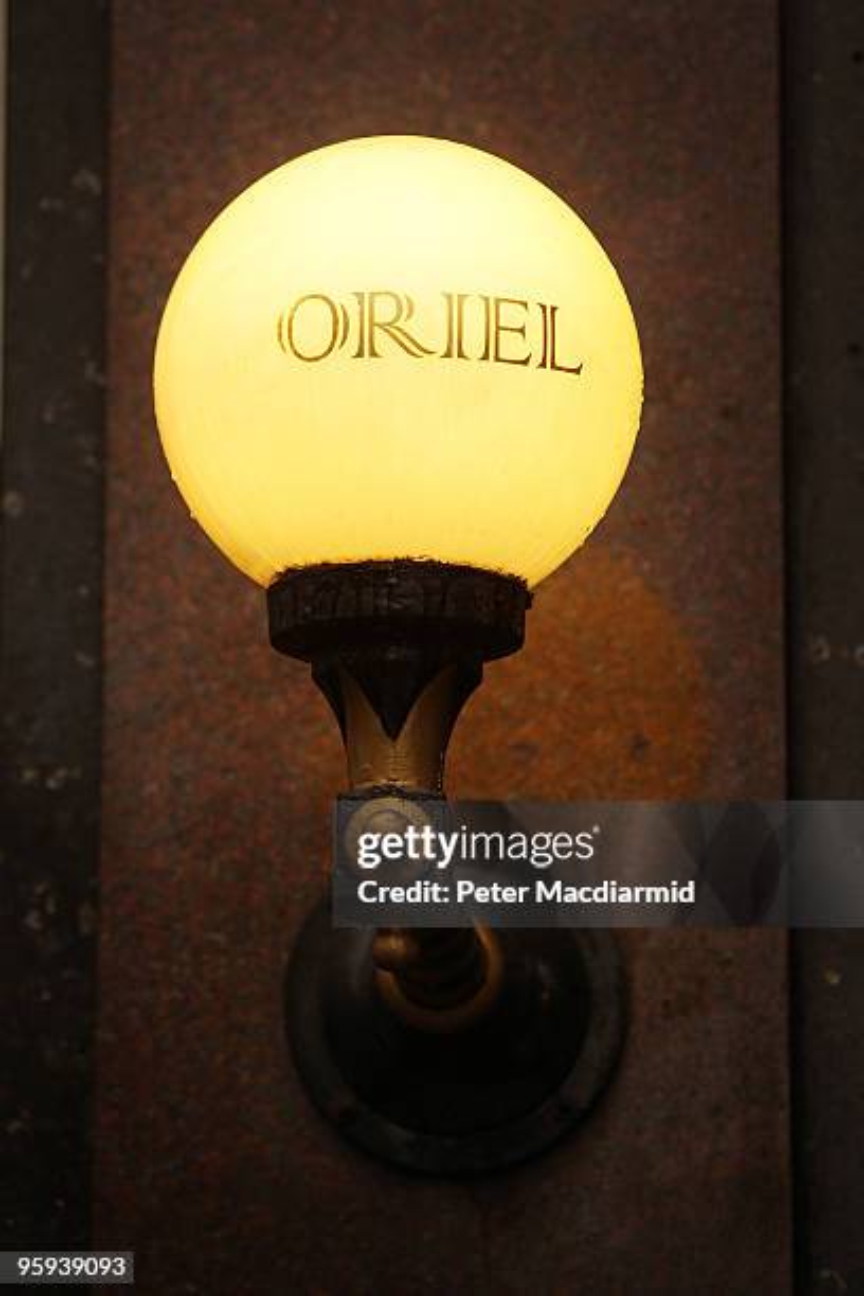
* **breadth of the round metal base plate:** 0.19 m
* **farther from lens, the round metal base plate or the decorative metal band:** the round metal base plate
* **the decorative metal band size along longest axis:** 0.13 m
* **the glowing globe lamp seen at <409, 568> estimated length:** 0.50 m
